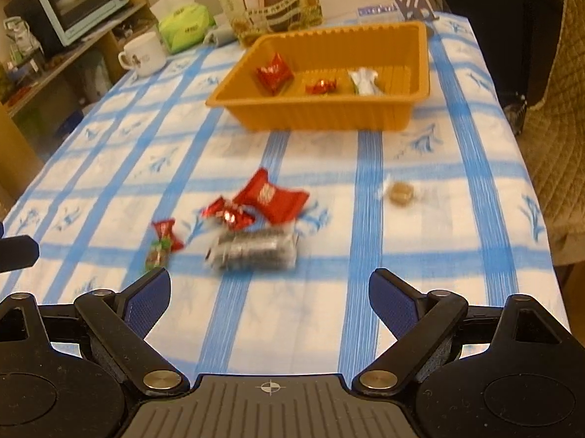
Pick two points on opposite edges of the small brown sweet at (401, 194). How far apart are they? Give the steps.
True span ≈ 3.0 cm
Edge pixels: (384, 194), (415, 194)
Span in the image = 415 − 384 = 31 px
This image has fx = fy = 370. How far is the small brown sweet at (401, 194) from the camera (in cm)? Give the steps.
Distance = focal length × true span / span in the image = 370 × 3.0 / 31 = 35.8 cm
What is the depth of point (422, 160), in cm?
37.5
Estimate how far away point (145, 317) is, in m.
0.10
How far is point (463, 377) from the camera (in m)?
0.05
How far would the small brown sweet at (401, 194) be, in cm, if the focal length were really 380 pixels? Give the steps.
Distance = focal length × true span / span in the image = 380 × 3.0 / 31 = 36.8 cm
